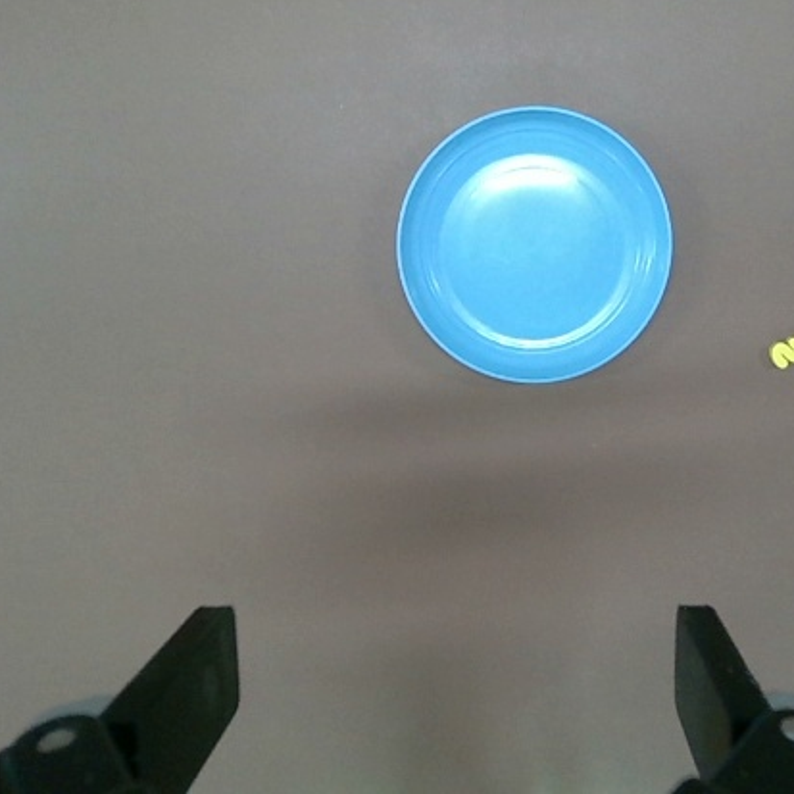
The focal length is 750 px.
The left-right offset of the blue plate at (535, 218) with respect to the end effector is 0.031m to the right.
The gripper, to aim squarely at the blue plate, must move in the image up.
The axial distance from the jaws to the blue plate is 0.397m.
